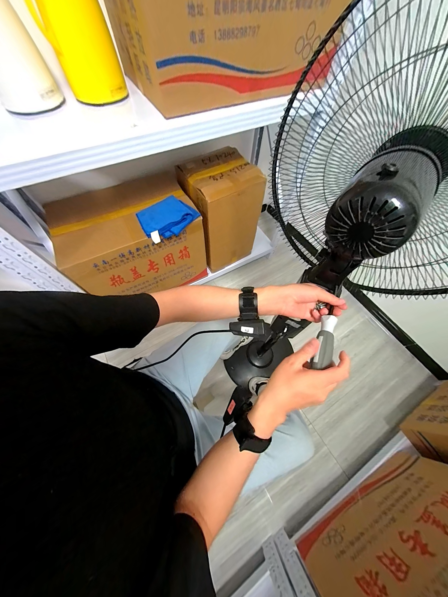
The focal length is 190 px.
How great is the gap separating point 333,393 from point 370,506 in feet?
1.44

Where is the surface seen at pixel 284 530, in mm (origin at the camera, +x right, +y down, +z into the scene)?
(263, 1004, 827)

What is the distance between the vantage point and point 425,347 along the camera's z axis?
1165 mm

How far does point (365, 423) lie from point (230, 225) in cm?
128.6

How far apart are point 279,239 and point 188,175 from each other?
770 millimetres

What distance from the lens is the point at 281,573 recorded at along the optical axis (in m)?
0.64

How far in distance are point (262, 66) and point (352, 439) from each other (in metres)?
1.57

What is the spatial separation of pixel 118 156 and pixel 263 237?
41.76 inches

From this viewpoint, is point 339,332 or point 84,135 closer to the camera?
point 84,135

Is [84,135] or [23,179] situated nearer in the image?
[23,179]

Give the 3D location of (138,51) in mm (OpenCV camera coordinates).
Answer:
(-217, -628, 486)

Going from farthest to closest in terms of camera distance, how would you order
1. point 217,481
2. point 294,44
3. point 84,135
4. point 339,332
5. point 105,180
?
point 339,332, point 105,180, point 84,135, point 294,44, point 217,481

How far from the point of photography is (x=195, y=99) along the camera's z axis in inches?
21.06

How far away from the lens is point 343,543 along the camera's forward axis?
620 millimetres

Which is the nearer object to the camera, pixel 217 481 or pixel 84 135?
pixel 217 481

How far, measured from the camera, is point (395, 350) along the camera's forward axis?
123.6 cm

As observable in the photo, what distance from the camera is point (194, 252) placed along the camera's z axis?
1.00m

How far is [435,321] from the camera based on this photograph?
1.15 meters

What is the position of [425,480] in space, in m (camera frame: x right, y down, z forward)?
(0.706, 0.639, 0.671)

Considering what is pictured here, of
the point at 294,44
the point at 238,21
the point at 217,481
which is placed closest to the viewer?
the point at 217,481

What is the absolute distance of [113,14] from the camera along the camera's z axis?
531 mm

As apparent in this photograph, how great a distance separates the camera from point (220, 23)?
438mm

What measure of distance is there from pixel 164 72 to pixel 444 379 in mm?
1843
